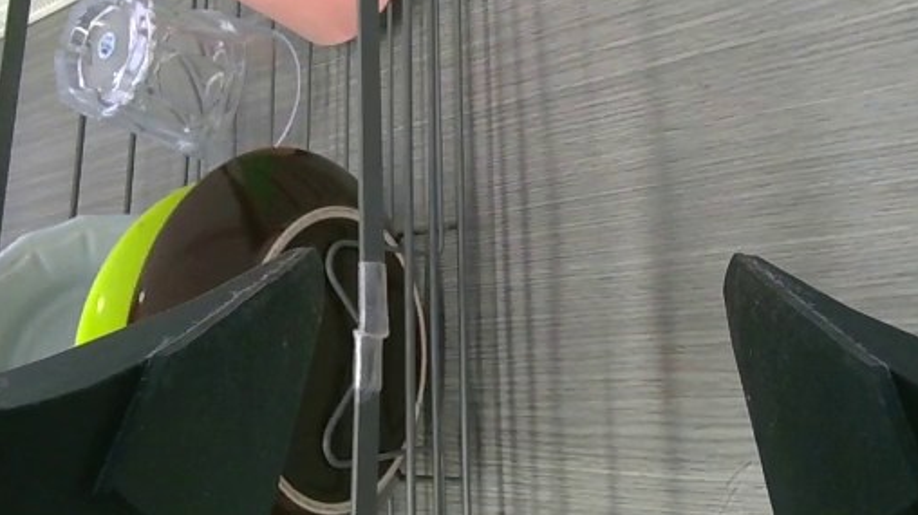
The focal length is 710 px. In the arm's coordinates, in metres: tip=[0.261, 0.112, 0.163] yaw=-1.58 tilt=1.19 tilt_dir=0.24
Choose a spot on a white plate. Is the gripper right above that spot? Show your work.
White plate: pixel (22, 302)
Spot straight below the gripper: (726, 312)
Offset right in the picture ≈ -0.276 m
Offset up in the picture ≈ 0.004 m
Picture right, in the arm's axes = (cos(yaw), sin(yaw)) = (cos(-1.58), sin(-1.58)) = (-0.009, -1.000)
Picture up, in the arm's axes = (-sin(yaw), cos(yaw)) = (1.000, -0.009)
Move = offset right × picture right + offset up × picture up = -0.276 × (-0.009, -1.000) + 0.004 × (1.000, -0.009) = (0.006, 0.276) m
New position = tip + move = (0.261, 0.112) + (0.006, 0.276) = (0.267, 0.388) m
Distance to move = √(0.006² + 0.276²) = 0.276 m
Lined up (within 0.02 m)? 0.276 ≥ 0.02, so no
